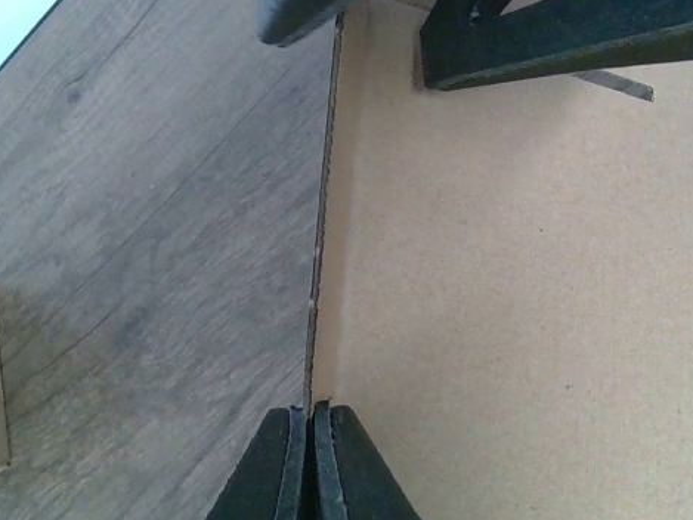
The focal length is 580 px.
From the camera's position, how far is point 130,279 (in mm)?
363

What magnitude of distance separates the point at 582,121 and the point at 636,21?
0.055 m

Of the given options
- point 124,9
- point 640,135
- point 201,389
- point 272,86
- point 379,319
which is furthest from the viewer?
point 124,9

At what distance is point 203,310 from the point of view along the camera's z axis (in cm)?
33.7

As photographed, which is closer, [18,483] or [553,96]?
[553,96]

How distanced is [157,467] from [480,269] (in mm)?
271

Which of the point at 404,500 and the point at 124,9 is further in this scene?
the point at 124,9

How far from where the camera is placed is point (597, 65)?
9.2 centimetres

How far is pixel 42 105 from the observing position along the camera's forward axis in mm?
434

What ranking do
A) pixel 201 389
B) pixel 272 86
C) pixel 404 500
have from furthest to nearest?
pixel 272 86 > pixel 201 389 > pixel 404 500

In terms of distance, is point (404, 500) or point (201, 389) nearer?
point (404, 500)

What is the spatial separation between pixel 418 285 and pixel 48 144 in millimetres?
398

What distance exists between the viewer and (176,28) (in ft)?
1.283

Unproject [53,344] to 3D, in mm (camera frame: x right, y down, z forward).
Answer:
(-196, 57, 378)

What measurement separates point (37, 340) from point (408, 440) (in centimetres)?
34.7

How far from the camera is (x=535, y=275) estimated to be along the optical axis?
0.129 metres

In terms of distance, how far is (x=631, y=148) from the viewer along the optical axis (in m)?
0.140

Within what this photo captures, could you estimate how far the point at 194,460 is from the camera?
320 millimetres

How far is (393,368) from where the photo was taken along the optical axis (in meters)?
0.118

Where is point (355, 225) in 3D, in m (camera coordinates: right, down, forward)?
(0.002, -0.007, 0.114)

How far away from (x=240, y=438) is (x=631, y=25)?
11.05 inches

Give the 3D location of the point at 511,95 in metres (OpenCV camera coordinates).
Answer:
(0.036, -0.036, 0.128)
